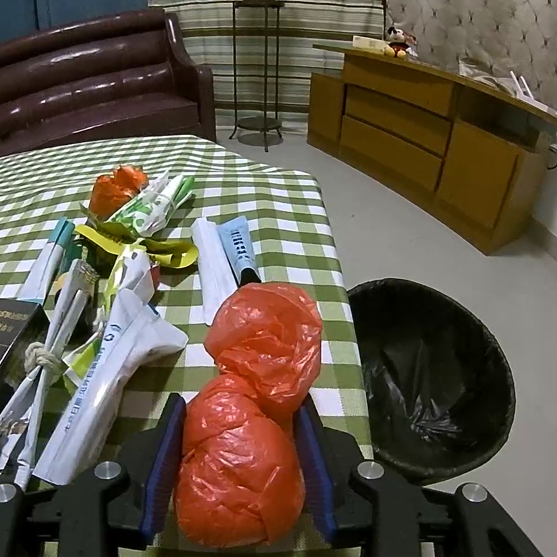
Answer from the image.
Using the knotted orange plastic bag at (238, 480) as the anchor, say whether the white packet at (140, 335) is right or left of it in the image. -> left
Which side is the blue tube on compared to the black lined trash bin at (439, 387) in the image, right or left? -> left
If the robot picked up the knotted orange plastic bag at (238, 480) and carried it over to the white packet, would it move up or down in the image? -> up
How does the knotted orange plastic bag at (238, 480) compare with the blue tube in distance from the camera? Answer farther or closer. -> closer
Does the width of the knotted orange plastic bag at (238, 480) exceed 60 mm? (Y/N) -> N
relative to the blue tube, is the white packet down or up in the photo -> down
